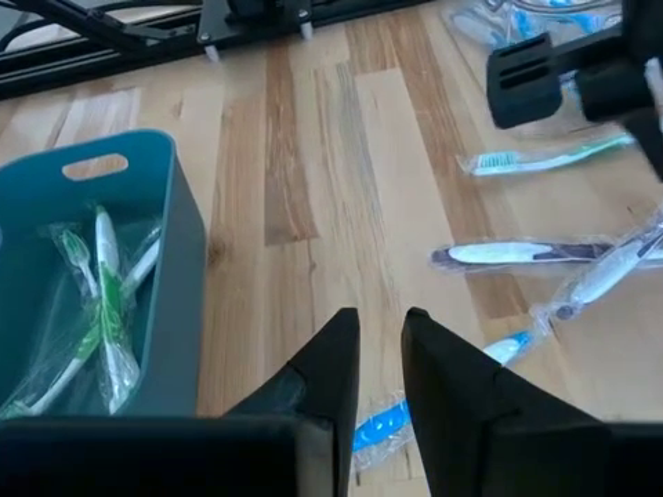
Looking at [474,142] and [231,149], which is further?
[231,149]

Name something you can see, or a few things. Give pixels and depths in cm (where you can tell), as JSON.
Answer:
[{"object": "green toothbrush", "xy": [546, 159], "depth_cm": 32.1}, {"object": "blue toothbrush", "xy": [504, 351]}]

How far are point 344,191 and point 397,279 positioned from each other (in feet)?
0.294

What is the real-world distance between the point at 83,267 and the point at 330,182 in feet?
0.639

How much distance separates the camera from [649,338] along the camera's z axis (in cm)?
23.9

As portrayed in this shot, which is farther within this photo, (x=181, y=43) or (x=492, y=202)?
(x=181, y=43)

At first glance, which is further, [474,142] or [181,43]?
[181,43]

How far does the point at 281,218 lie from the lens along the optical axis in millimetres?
340

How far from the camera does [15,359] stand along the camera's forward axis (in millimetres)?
291

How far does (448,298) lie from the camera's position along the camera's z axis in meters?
0.276

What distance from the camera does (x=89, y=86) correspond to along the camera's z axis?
1.677ft

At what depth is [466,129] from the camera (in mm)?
358

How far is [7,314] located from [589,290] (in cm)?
35.9

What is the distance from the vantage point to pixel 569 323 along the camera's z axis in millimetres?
252

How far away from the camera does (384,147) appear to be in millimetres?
364

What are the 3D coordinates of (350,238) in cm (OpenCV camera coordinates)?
(1.3, -0.7, 31.7)

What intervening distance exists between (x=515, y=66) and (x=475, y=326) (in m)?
0.143

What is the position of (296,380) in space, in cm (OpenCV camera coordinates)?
(-0.5, 2.0, 6.9)
